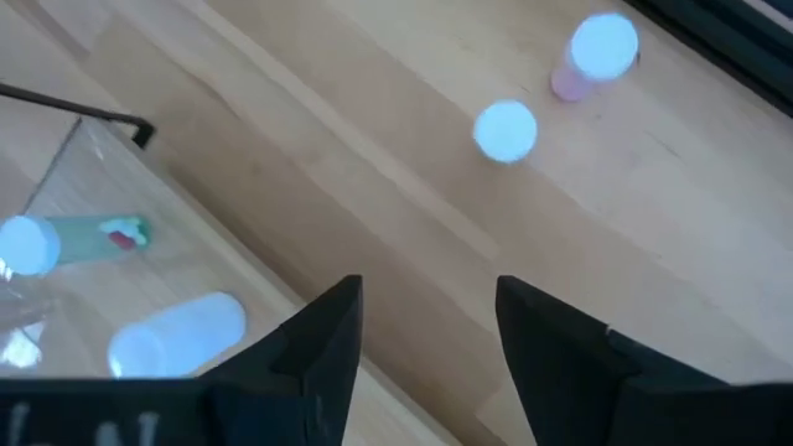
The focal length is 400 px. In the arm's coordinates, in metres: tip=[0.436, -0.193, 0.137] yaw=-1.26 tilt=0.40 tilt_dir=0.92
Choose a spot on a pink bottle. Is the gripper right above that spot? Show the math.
Pink bottle: pixel (595, 56)
Spot straight below the gripper: (467, 242)
Gap right in the picture ≈ 0.056 m
Gap up in the picture ≈ 0.086 m
Picture right, in the arm's axes = (cos(yaw), sin(yaw)) = (cos(-1.26), sin(-1.26)) = (0.306, -0.952)
Picture up, in the arm's axes = (-sin(yaw), cos(yaw)) = (0.952, 0.306)
Move = gap right × picture right + gap up × picture up = 0.056 × (0.306, -0.952) + 0.086 × (0.952, 0.306) = (0.099, -0.027) m
Target = tip + move = (0.436, -0.193) + (0.099, -0.027) = (0.535, -0.220) m
Distance to move = √(0.099² + (-0.027)²) = 0.103 m
Lined up (within 0.02 m)? 0.103 ≥ 0.02, so no
